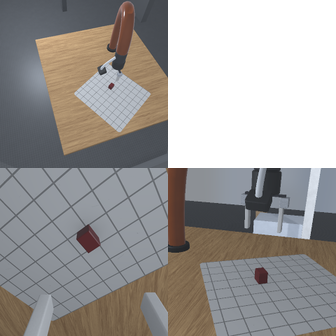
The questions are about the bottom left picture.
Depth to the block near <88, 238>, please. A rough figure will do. approximately 21 centimetres
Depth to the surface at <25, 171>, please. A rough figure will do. approximately 20 centimetres
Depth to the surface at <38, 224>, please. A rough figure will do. approximately 24 centimetres
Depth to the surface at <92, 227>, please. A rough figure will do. approximately 24 centimetres
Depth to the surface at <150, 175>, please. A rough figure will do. approximately 20 centimetres
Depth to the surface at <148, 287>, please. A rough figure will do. approximately 31 centimetres
